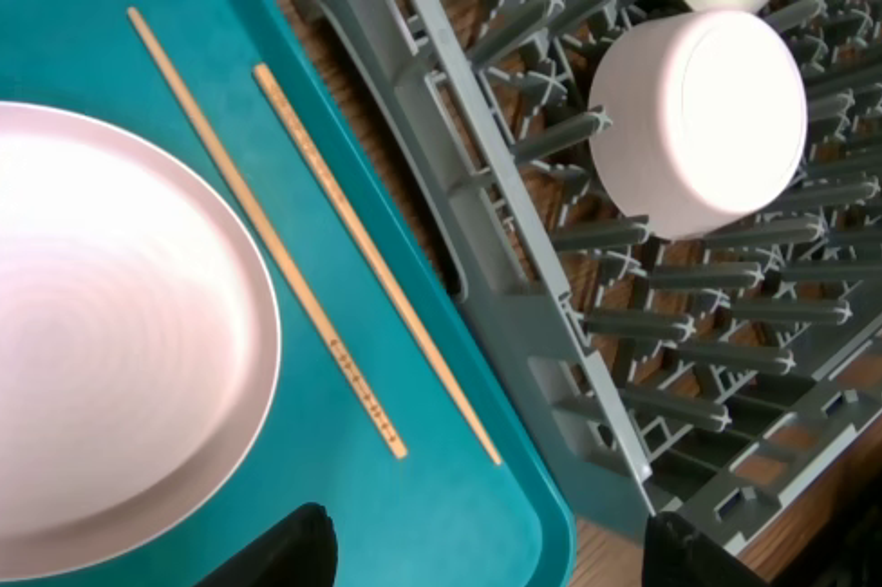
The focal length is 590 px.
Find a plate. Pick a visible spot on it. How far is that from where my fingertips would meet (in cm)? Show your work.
Where the fingertips would meet: at (485, 534), depth ≈ 9.5 cm
Plate: at (67, 344), depth ≈ 24.7 cm
Forward = object depth - fingertip depth = 24.7 - 9.5 = 15.2 cm
Right of the fingertips ≈ -17.9 cm
Down from the fingertips ≈ -2.6 cm
Straight-line distance = √(forward² + right² + down²) = √(15.2² + (-17.9)² + (-2.6)²) = 23.6 cm
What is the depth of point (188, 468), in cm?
26.5
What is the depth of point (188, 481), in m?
0.261
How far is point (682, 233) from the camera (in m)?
0.309
